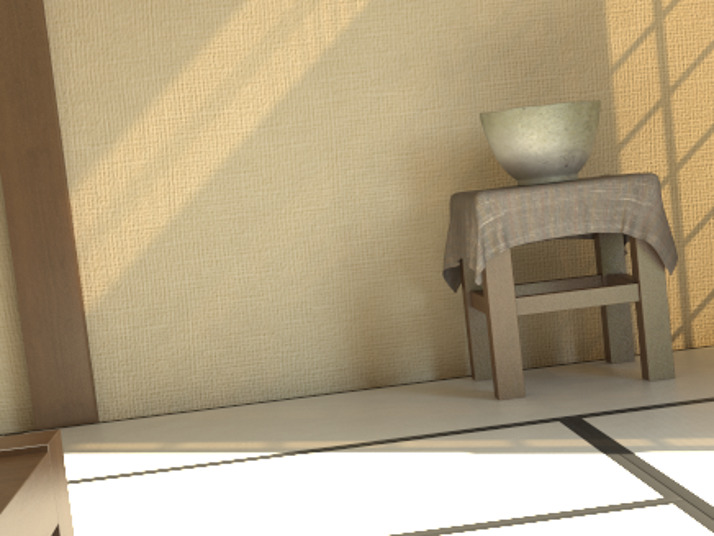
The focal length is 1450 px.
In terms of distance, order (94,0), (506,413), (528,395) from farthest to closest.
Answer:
(94,0) > (528,395) > (506,413)

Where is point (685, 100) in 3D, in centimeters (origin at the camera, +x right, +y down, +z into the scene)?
(108, -55, 476)

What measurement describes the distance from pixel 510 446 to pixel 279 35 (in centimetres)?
181

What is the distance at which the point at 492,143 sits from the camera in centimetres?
429

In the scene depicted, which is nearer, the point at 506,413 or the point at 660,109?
the point at 506,413

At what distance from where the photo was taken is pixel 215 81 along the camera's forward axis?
465 cm

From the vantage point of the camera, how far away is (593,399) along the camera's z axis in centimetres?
394

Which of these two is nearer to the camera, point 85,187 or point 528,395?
point 528,395

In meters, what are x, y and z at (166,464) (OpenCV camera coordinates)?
(-0.49, 0.50, 3.70)

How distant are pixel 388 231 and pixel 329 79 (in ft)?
1.71

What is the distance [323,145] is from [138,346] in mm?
876

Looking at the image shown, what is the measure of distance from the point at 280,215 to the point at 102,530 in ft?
6.01

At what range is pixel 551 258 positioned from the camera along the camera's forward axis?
15.6 feet

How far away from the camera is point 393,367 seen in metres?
4.73

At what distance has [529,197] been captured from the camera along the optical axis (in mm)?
4064

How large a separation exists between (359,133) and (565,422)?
1426mm

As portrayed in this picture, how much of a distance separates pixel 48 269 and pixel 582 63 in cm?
183

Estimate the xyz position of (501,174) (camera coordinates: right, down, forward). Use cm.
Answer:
(47, -30, 473)

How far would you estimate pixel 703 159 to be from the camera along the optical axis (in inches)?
188

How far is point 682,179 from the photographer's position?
477 cm

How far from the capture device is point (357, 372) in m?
4.73

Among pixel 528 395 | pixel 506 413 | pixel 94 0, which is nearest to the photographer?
pixel 506 413
